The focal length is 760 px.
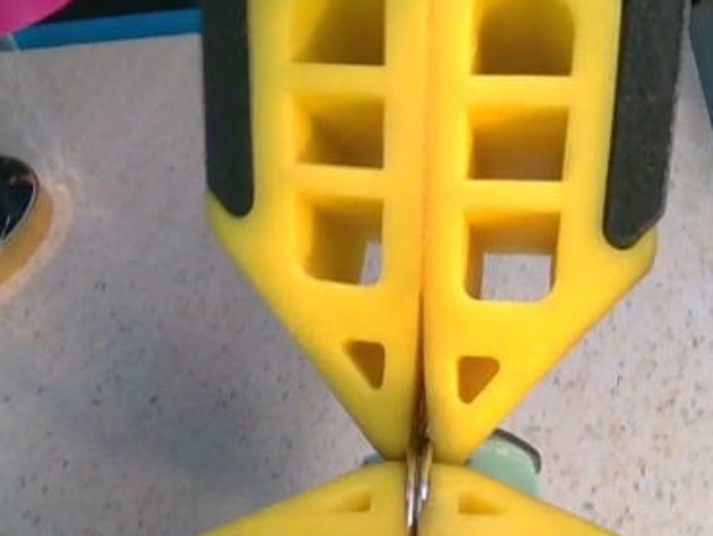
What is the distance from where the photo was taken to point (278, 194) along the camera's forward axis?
85mm

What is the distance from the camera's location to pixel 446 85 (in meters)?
0.078

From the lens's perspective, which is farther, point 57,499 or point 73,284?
point 73,284

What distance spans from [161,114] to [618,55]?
0.557m

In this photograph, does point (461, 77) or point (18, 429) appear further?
point (18, 429)

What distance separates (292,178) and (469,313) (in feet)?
0.080

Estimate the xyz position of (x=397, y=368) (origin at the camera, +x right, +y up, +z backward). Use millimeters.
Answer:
(5, -11, -87)

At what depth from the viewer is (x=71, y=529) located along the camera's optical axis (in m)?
0.345

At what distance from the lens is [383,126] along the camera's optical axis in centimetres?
8.5

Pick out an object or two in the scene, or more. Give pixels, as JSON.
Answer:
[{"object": "keys", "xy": [510, 448]}, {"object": "keyring", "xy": [417, 468]}]

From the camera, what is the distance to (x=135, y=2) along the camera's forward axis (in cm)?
75.9

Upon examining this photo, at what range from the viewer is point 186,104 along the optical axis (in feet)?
1.950

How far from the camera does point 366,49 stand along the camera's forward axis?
0.089 m

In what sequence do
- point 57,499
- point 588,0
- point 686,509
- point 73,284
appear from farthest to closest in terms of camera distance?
point 73,284, point 57,499, point 686,509, point 588,0

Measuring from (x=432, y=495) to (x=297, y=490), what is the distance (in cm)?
26.3

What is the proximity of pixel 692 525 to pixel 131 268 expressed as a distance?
0.332 meters

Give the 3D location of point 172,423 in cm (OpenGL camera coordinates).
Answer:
(-8.8, -7.4, -37.5)

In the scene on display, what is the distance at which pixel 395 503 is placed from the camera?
8.0cm
